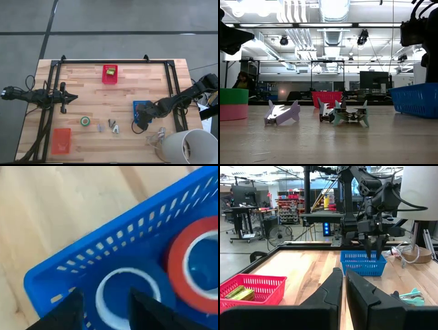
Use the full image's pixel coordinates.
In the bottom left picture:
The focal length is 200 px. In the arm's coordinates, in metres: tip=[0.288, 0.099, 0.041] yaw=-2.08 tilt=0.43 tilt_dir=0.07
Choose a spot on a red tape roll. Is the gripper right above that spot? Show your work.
Red tape roll: at (212, 303)
Spot straight below the gripper: (118, 288)
Gap right in the image ≈ 0.063 m
Gap up in the image ≈ -0.006 m
Image right, in the arm's axes = (cos(yaw), sin(yaw)) = (cos(-2.08), sin(-2.08)) = (-0.487, -0.873)
Image up, in the arm's axes = (-sin(yaw), cos(yaw)) = (0.873, -0.487)
Move = gap right · image right + gap up · image up = 0.063 · (-0.487, -0.873) + (-0.006) · (0.873, -0.487) = (-0.036, -0.052) m
New position = tip + move = (0.288, 0.099) + (-0.036, -0.052) = (0.252, 0.047) m
Length of the move = √((-0.036)² + (-0.052)²) = 0.063 m
Lined up (within 0.02 m)? 0.063 ≥ 0.02, so no
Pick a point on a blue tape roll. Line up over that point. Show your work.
Blue tape roll: at (164, 295)
Spot straight below the gripper: (118, 288)
Gap right in the image ≈ 0.033 m
Gap up in the image ≈ -0.002 m
Image right, in the arm's axes = (cos(yaw), sin(yaw)) = (cos(-2.08), sin(-2.08)) = (-0.487, -0.873)
Image up, in the arm's axes = (-sin(yaw), cos(yaw)) = (0.873, -0.487)
Move = gap right · image right + gap up · image up = 0.033 · (-0.487, -0.873) + (-0.002) · (0.873, -0.487) = (-0.018, -0.028) m
New position = tip + move = (0.288, 0.099) + (-0.018, -0.028) = (0.270, 0.071) m
Length of the move = √((-0.018)² + (-0.028)²) = 0.033 m
Lined up already (within 0.02 m)? 0.033 ≥ 0.02, so no
